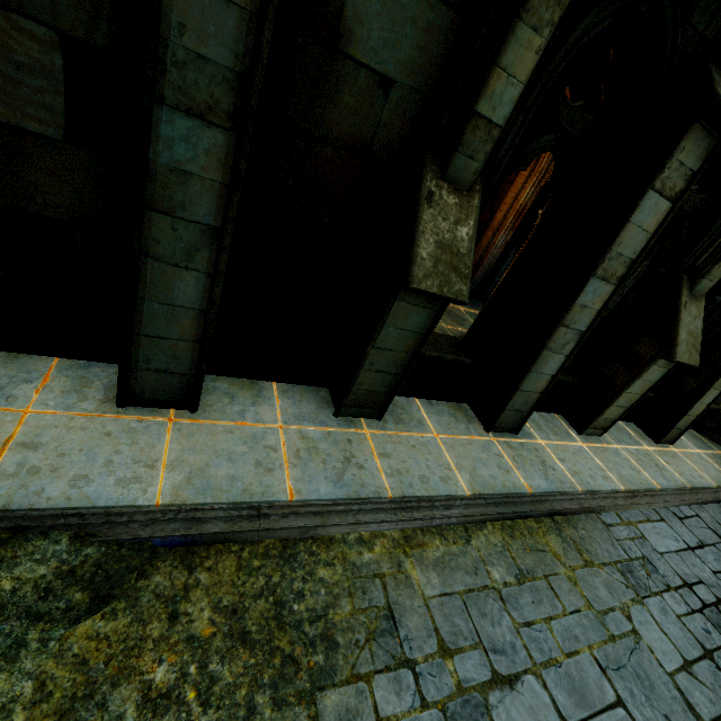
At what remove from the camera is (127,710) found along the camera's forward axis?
2.21 metres

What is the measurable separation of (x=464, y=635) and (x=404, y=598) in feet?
2.08

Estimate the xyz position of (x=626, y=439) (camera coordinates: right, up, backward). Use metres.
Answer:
(5.53, -1.65, -7.48)

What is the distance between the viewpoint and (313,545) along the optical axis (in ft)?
11.4

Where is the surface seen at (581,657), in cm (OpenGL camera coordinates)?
(222, -298, -362)

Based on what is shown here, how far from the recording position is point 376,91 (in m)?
3.17

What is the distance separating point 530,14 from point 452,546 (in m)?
5.04

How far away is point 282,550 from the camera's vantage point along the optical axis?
131 inches

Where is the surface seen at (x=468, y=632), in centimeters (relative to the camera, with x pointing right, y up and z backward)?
(101, -256, -339)

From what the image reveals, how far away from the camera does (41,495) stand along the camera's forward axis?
8.79 ft

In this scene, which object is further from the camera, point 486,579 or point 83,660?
point 486,579

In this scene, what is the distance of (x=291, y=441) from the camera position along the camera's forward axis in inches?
158

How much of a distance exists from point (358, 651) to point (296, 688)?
1.81 ft

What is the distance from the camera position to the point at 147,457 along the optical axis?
3.22 metres

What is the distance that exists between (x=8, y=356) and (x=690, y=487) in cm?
1058

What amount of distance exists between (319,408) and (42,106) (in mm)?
3653

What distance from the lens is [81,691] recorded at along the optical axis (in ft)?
7.22

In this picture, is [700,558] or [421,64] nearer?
[421,64]

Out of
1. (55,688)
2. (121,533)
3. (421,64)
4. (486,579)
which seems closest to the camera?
(55,688)

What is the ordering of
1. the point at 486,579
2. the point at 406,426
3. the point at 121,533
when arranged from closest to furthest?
the point at 121,533 → the point at 486,579 → the point at 406,426

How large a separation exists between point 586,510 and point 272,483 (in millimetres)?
4882

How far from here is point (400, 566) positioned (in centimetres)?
365

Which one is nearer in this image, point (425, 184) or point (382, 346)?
point (425, 184)
